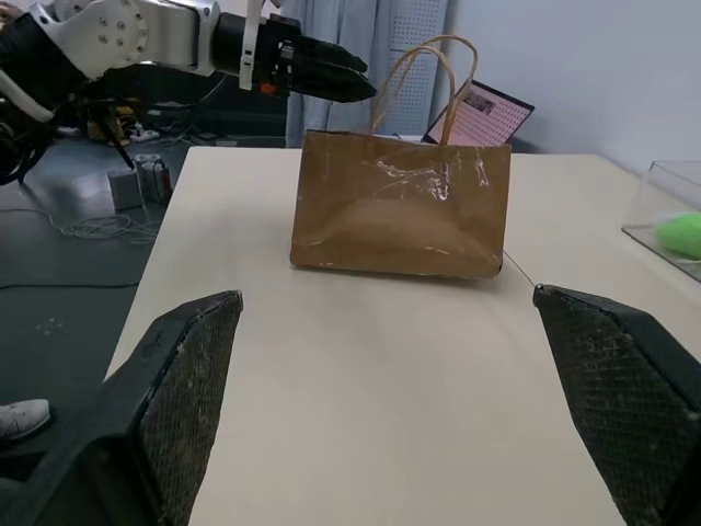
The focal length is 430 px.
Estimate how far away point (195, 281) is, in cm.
38.8
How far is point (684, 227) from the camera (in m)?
0.475
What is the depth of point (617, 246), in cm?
51.8
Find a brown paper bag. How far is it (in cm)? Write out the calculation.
Position in the image: (388, 205)
Endpoints: (303, 146), (509, 162)
Span in the image = √((509 - 303)² + (162 - 146)²) = 207 px
Physical span ≈ 19.1 cm
Distance = focal length × physical span / span in the image = 430 × 19.1 / 207 = 39.7 cm
